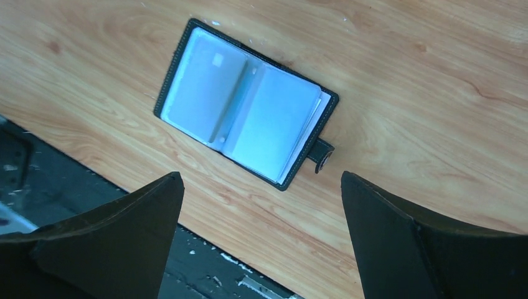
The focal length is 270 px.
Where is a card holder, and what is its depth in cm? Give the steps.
Position in the image: (246, 103)
Opposite edges: (223, 154), (273, 60)
Size in pixels = √((273 − 223)² + (154 − 60)²) = 106 px
Actual size ≈ 10.0 cm
Distance from the camera = focal length × actual size ÷ size in pixels = 270 × 10.0 ÷ 106 = 25.5 cm
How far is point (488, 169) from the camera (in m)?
0.214
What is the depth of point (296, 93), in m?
0.232
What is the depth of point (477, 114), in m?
0.208
